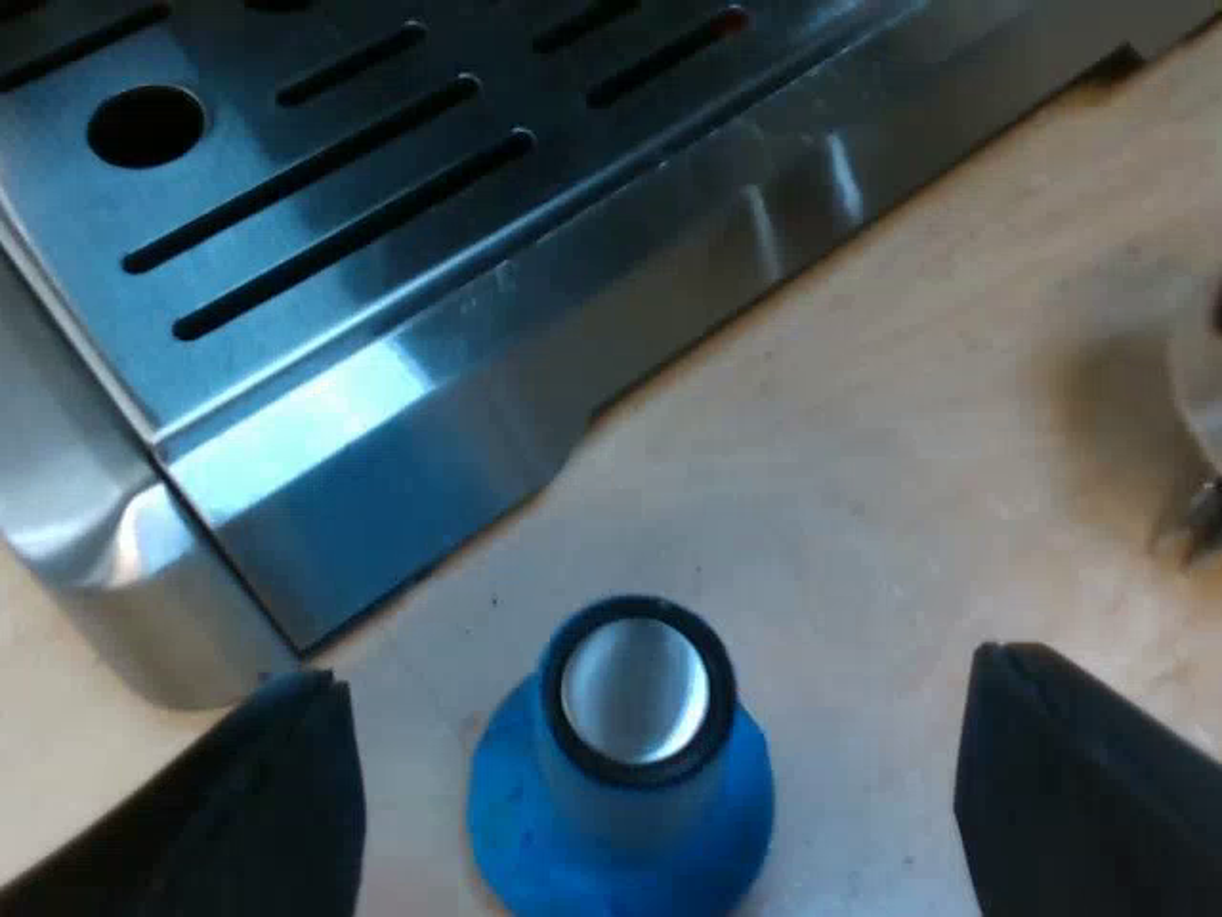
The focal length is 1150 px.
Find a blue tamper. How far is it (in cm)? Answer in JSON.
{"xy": [621, 797], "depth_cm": 13.6}
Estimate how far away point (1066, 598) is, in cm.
22.3
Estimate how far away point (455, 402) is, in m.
0.182
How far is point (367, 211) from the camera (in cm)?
18.8
